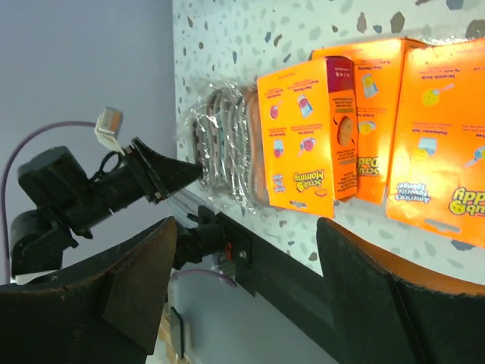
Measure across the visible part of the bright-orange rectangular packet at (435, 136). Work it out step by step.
True size ≈ 15.1 cm
Edges: (435, 47), (435, 232)
Size in the image = 232 - 47 = 185 px
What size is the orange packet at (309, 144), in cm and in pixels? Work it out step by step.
True size ≈ 14.9 cm
Edges: (304, 63), (314, 213)
Size in the image = sqrt((314 - 304)^2 + (213 - 63)^2) = 150 px
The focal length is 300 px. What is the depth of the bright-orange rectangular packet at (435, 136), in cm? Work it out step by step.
Distance = focal length * true size / size in the image = 300 * 15.1 / 185 = 24.5 cm
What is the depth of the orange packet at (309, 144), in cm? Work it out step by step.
Distance = focal length * true size / size in the image = 300 * 14.9 / 150 = 29.8 cm
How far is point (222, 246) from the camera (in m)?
0.60
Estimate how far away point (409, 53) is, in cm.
24.6
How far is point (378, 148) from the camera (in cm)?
28.4
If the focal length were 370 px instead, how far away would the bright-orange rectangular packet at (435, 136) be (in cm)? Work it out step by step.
Distance = focal length * true size / size in the image = 370 * 15.1 / 185 = 30.2 cm
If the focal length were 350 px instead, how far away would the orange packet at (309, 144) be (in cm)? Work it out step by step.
Distance = focal length * true size / size in the image = 350 * 14.9 / 150 = 34.8 cm
